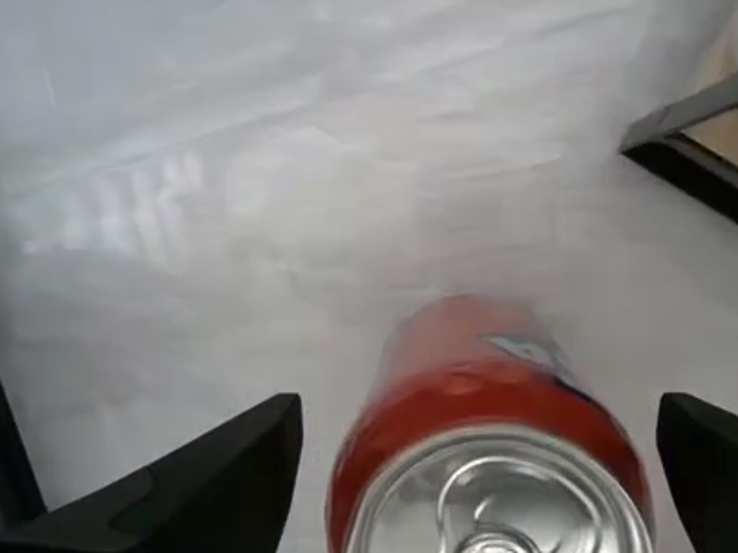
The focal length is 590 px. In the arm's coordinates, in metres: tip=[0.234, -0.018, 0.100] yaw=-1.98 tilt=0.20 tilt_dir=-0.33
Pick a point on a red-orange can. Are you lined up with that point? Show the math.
Red-orange can: at (490, 499)
Where the gripper would land: (474, 417)
Error right in the image ~ 0.001 m
Error up in the image ~ -0.007 m
Image right, in the arm's axes = (cos(yaw), sin(yaw)) = (cos(-1.98), sin(-1.98)) = (-0.398, -0.917)
Image up, in the arm's axes = (-sin(yaw), cos(yaw)) = (0.917, -0.398)
Move = error right * image right + error up * image up = 0.001 * (-0.398, -0.917) + (-0.007) * (0.917, -0.398) = (-0.007, 0.002) m
Target = tip + move = (0.234, -0.018) + (-0.007, 0.002) = (0.227, -0.016) m
Distance to move = sqrt((-0.007)**2 + 0.002**2) = 0.007 m
Lined up (within 0.02 m)? 0.007 < 0.02, so yes
